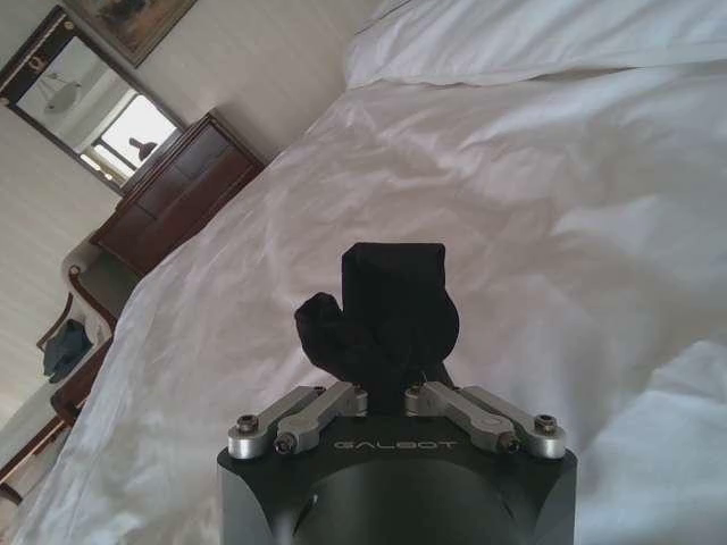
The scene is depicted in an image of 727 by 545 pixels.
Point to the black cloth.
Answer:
(387, 312)

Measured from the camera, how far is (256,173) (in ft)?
9.579

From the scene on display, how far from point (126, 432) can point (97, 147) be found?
2952 millimetres

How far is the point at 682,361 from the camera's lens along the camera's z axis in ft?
0.722

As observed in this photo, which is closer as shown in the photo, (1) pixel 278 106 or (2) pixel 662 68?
(2) pixel 662 68

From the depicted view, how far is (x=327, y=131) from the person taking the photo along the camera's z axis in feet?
4.117

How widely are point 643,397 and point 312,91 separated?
11.054 feet

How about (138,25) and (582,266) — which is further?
(138,25)

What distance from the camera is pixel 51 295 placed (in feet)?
11.087

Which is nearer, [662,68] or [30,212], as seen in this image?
[662,68]

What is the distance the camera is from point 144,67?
9.684 feet

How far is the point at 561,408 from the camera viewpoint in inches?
9.90

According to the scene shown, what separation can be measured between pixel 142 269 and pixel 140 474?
106.40 inches

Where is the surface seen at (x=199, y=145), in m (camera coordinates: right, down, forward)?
(-1.000, -0.822, 2.795)

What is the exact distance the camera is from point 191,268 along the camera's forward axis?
118.1 centimetres

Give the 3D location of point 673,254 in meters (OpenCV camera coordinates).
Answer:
(0.184, -0.012, 0.257)

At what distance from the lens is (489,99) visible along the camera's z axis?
597 mm

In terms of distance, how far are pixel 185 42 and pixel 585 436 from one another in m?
3.422
